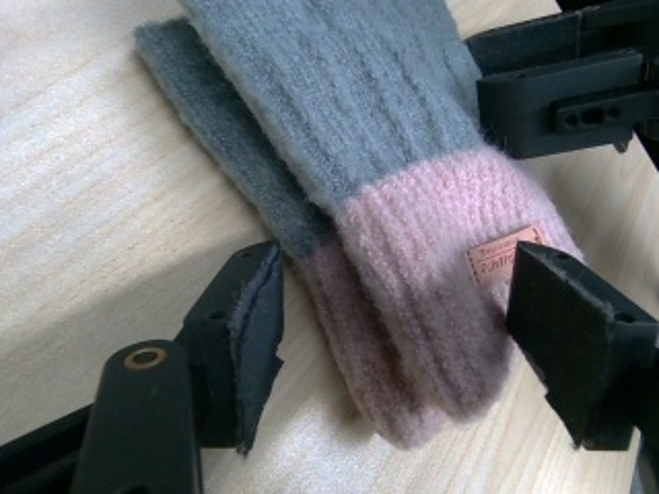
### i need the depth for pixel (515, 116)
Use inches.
about 4.7 inches

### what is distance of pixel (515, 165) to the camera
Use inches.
about 5.0 inches

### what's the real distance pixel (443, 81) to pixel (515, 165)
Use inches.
about 1.3 inches

